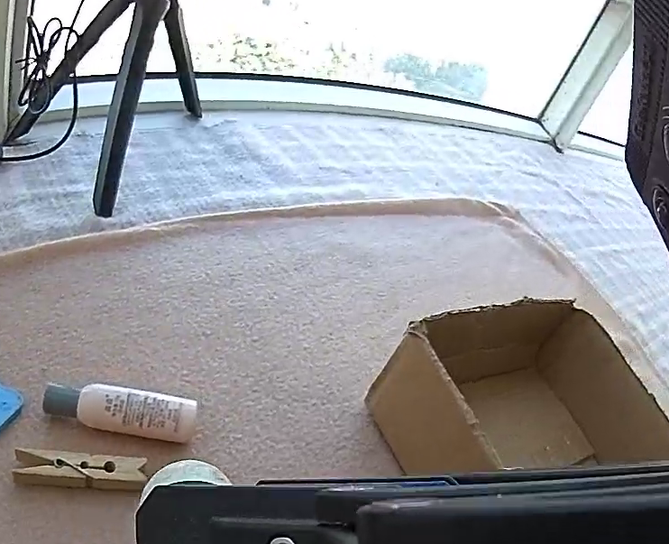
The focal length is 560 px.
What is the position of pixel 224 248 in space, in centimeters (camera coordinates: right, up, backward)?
(-7.3, 1.7, -36.9)

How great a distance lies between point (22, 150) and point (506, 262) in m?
0.432

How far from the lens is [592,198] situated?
83.5 centimetres

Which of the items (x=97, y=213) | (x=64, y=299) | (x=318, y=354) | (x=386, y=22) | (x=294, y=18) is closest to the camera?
(x=64, y=299)

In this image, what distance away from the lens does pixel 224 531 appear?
0.078m

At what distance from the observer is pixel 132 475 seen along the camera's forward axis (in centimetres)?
21.2

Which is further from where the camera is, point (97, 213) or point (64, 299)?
point (97, 213)

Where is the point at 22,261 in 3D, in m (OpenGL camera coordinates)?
(-0.185, 0.016, -0.298)

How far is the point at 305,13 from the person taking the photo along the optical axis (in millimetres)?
583

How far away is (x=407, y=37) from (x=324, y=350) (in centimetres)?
52.0

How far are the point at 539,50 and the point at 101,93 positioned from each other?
27.43 inches

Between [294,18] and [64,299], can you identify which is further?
[294,18]

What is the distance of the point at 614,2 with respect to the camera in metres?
0.813

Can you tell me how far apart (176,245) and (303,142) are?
24.0 cm

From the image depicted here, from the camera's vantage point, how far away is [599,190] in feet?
2.934

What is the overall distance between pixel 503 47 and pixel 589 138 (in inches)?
17.20

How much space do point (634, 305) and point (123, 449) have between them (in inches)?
22.70

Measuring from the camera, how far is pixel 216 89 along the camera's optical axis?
0.551m

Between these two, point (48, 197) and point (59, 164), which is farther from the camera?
point (59, 164)

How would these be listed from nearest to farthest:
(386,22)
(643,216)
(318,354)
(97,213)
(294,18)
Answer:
1. (318,354)
2. (97,213)
3. (294,18)
4. (386,22)
5. (643,216)

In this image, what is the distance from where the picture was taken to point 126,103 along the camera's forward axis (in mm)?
353

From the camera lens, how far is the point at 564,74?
92.0 cm

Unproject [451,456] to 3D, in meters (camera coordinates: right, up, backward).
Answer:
(0.056, -0.084, -0.245)
